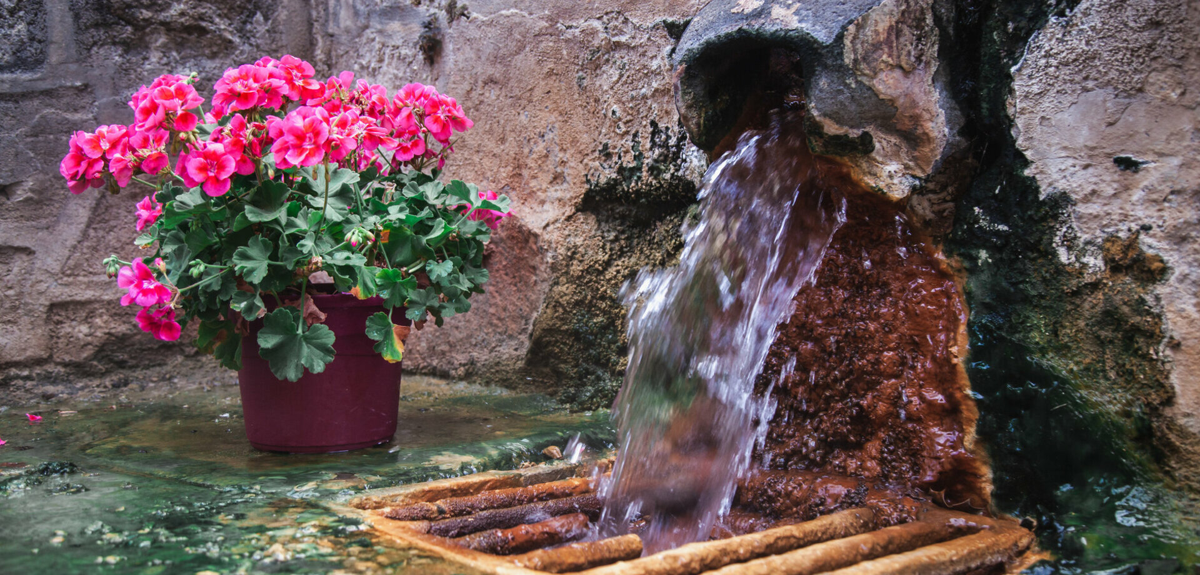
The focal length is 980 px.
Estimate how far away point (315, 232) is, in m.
0.853
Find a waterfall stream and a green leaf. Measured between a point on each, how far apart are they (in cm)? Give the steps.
Waterfall stream: at (715, 339), depth ~ 97.7 cm
Green leaf: at (294, 345), depth ~ 84.5 cm
Offset in the image plane ~ 37.9 cm
Depth offset = 97.7 - 84.5 = 13.2 cm
Distance = sqrt(offset in the image plane**2 + depth offset**2) = sqrt(37.9**2 + 13.2**2) = 40.1 cm
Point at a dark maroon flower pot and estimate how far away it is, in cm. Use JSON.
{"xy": [325, 393], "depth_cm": 92.0}
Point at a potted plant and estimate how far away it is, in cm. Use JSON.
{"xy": [294, 235], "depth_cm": 87.7}
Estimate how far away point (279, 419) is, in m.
0.924
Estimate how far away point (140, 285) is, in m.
0.812
